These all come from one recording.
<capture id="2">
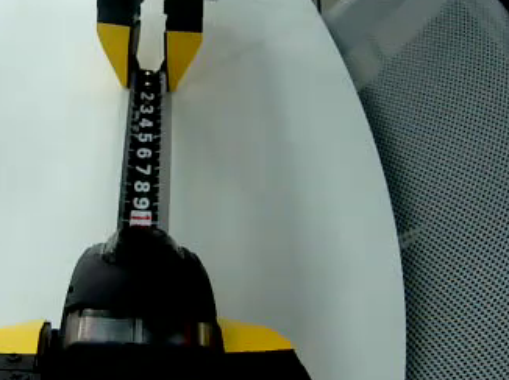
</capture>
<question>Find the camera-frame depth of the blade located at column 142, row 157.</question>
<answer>I'd say 171 millimeters.</answer>
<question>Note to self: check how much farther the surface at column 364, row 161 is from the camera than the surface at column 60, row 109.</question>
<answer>71 millimeters behind.</answer>
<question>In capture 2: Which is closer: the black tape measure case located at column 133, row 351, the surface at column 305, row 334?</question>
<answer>Looks like the black tape measure case located at column 133, row 351.</answer>
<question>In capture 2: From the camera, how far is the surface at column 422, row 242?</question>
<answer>Maybe 244 millimeters.</answer>
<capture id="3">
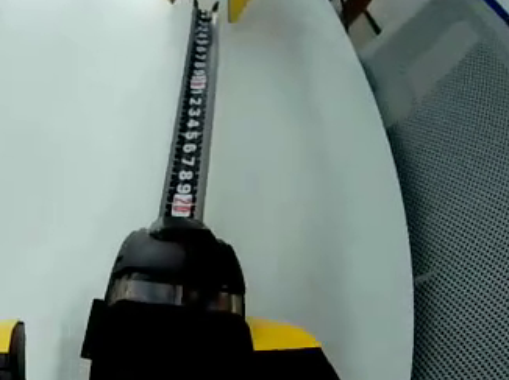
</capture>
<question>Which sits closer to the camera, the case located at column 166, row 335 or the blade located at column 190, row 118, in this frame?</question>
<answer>I'd say the case.</answer>
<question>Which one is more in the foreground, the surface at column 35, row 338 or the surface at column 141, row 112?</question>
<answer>That's the surface at column 35, row 338.</answer>
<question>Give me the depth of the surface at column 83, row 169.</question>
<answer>It's about 178 millimeters away.</answer>
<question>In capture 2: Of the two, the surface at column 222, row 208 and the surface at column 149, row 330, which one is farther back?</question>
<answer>The surface at column 222, row 208 is further.</answer>
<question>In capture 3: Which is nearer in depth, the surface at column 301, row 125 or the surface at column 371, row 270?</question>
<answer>The surface at column 371, row 270.</answer>
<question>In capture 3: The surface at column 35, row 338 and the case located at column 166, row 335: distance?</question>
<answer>Around 106 millimeters, point to point.</answer>
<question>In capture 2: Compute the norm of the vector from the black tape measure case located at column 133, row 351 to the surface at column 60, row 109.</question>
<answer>It comes to 167 millimeters.</answer>
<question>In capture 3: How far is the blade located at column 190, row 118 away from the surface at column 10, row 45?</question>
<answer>About 177 millimeters, straight-line.</answer>
